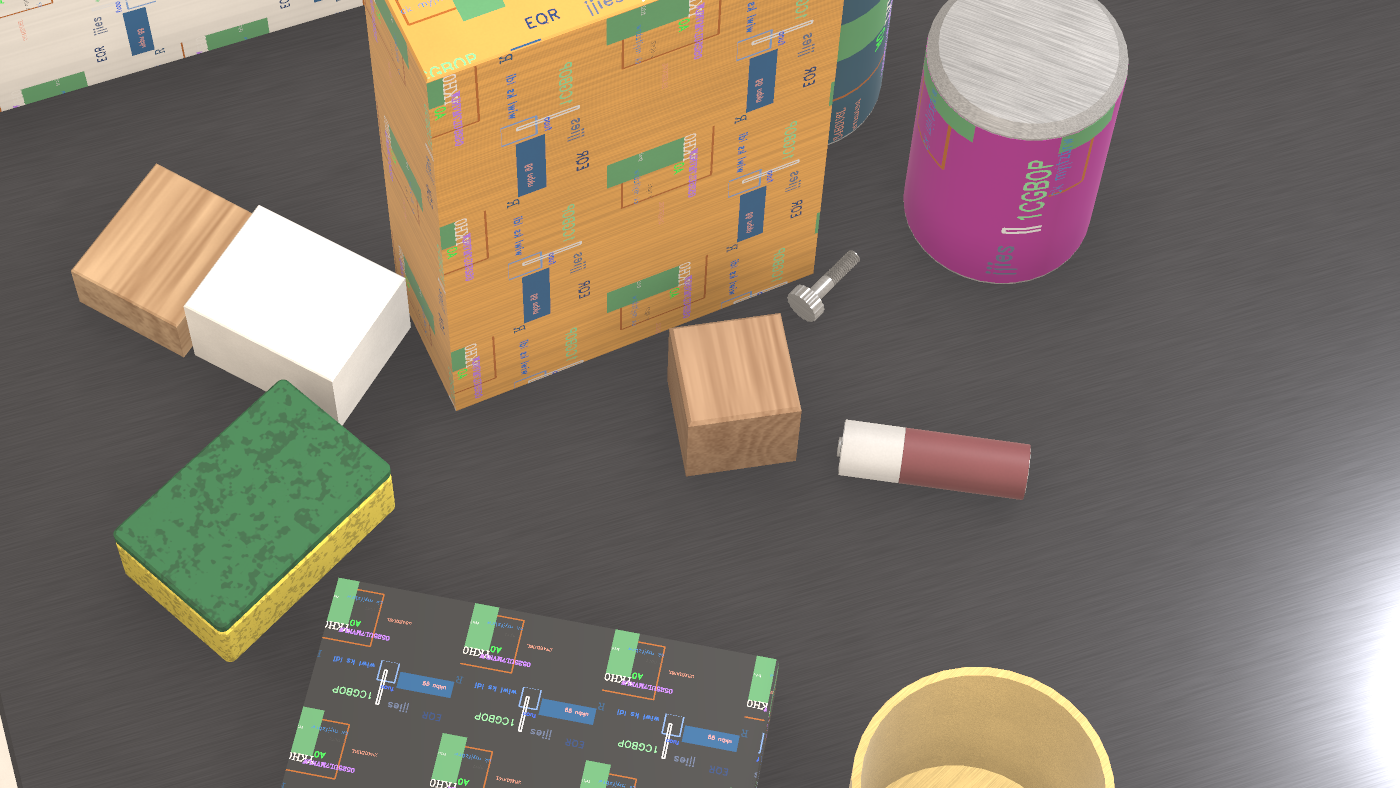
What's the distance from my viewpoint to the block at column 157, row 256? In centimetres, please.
roughly 118.1 cm
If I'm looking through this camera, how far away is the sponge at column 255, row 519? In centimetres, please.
roughly 111.9 cm
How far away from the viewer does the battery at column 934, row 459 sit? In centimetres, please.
roughly 115.3 cm
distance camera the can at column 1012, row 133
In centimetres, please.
roughly 111.9 cm
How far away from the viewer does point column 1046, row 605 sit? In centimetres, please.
roughly 114.7 cm
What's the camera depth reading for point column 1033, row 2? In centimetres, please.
roughly 114.3 cm
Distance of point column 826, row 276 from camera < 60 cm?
nope
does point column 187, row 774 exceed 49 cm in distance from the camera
yep
